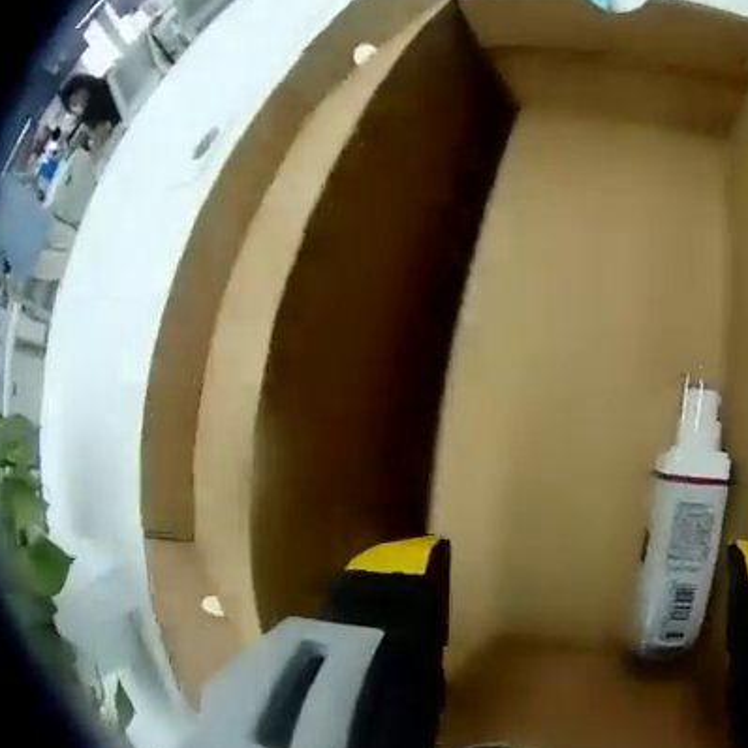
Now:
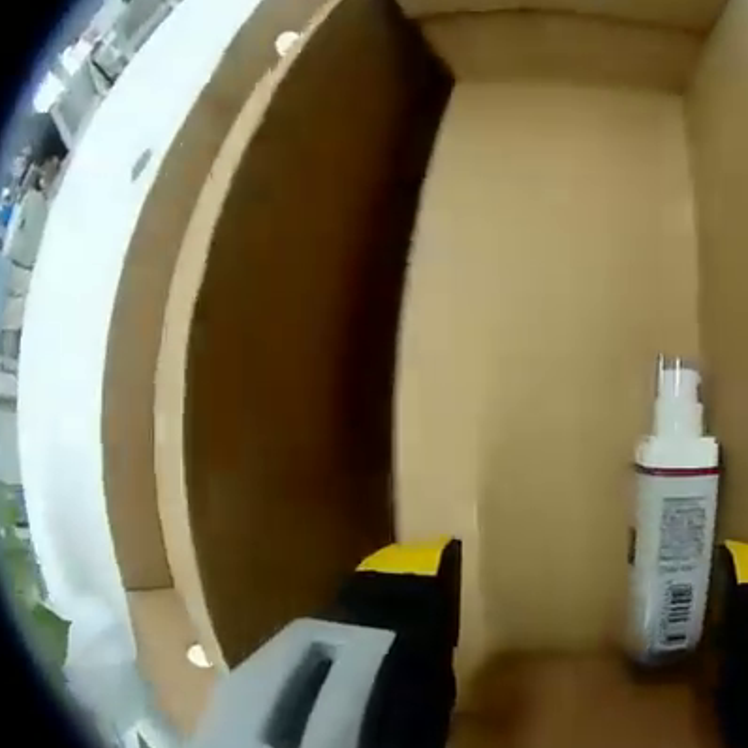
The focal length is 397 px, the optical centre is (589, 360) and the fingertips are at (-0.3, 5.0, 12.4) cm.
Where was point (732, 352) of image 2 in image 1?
out of view
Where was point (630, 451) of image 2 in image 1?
[651, 459]
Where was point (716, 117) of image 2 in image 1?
out of view
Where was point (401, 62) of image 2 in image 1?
[472, 88]
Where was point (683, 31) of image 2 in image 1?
[728, 80]
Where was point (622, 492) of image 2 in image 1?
[640, 495]
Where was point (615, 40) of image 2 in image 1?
[666, 84]
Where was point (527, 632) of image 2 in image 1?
[532, 619]
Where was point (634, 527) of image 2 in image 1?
[647, 527]
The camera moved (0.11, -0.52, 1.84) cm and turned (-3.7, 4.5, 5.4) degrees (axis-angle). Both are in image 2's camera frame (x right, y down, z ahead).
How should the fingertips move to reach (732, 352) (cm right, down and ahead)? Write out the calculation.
Match in image 1: out of view, so can't triangulate
Estimated depth ≈ 13.4 cm
Right of the camera ≈ 5.0 cm
Down from the camera ≈ -0.3 cm
From the fingertips = (right, down, depth) − fingertips = (5.0, -0.3, 13.4) − (-0.3, 5.0, 12.4) = (5.3, -5.3, 1.0) cm
Would the fingertips close on that exact spot? no
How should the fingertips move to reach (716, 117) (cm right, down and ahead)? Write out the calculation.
Match in image 1: out of view, so can't triangulate
Estimated depth ≈ 13.9 cm
Right of the camera ≈ 5.4 cm
Down from the camera ≈ -10.3 cm
From the fingertips = (right, down, depth) − fingertips = (5.4, -10.3, 13.9) − (-0.3, 5.0, 12.4) = (5.7, -15.3, 1.5) cm
Would the fingertips close on that exact spot? no
